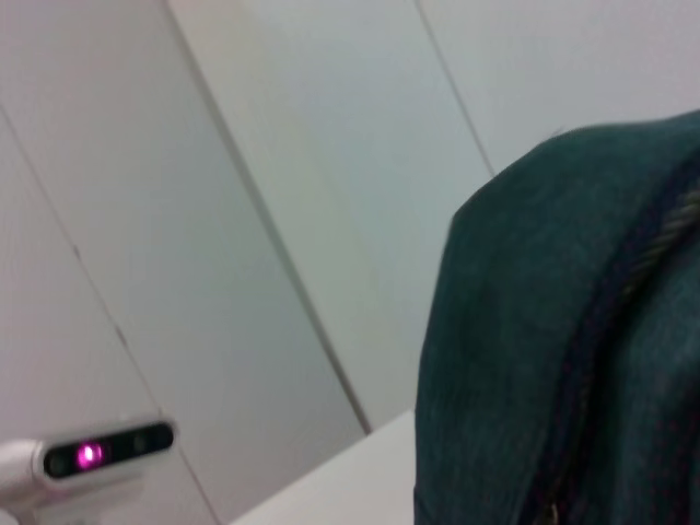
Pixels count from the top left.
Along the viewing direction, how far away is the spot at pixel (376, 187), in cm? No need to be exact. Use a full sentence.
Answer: The distance from the camera to the spot at pixel (376, 187) is 90 centimeters.
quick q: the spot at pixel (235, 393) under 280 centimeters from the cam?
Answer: Yes
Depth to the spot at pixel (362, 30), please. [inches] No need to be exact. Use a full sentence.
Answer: The range from the camera to the spot at pixel (362, 30) is 30 inches.
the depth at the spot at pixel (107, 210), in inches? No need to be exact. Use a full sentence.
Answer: The z-distance from the camera to the spot at pixel (107, 210) is 57 inches.
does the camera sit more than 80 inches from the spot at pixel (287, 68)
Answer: No
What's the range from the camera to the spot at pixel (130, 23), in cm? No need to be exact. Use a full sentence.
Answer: The depth of the spot at pixel (130, 23) is 147 centimeters.
